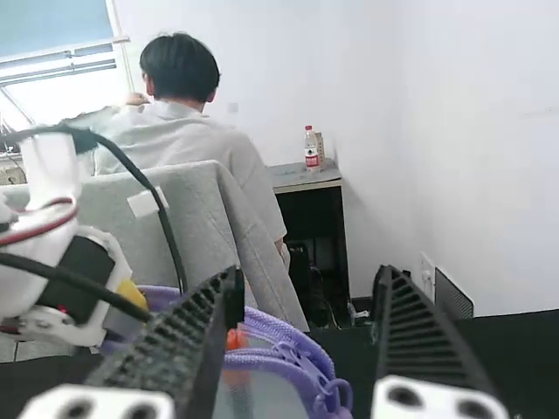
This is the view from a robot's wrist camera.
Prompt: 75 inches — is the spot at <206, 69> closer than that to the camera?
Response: Yes

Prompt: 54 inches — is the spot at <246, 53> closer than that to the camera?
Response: No

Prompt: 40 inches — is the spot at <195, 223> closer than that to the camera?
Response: Yes

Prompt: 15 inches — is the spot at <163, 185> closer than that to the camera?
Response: No

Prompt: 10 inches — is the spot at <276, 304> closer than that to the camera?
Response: No

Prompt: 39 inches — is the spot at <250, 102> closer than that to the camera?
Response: No

